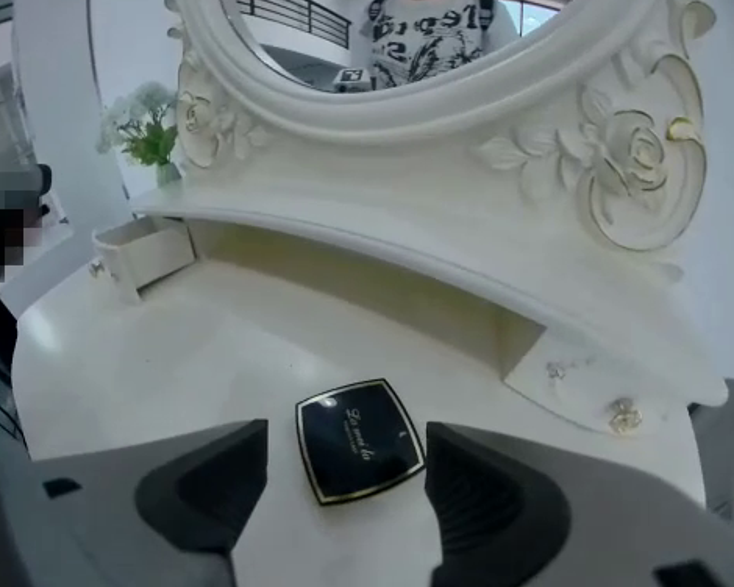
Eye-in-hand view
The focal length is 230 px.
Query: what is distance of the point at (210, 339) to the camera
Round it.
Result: 18 cm.
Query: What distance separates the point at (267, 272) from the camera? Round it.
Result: 27 cm.
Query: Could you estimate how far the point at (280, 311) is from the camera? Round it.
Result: 22 cm.
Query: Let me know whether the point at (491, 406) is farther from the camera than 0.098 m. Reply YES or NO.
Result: YES.
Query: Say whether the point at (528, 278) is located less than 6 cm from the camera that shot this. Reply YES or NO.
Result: NO.
